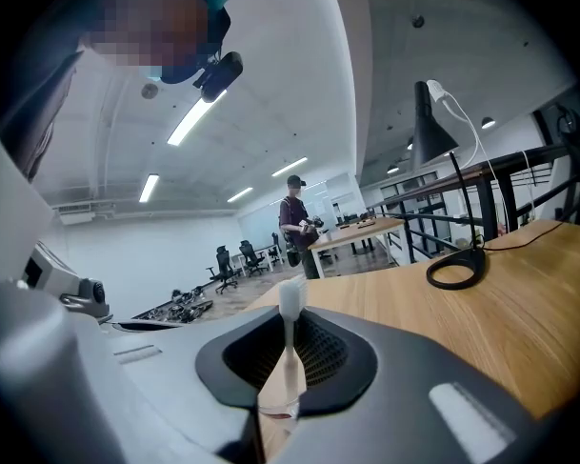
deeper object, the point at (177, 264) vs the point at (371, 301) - The point at (177, 264).
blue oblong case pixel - No blue oblong case visible.
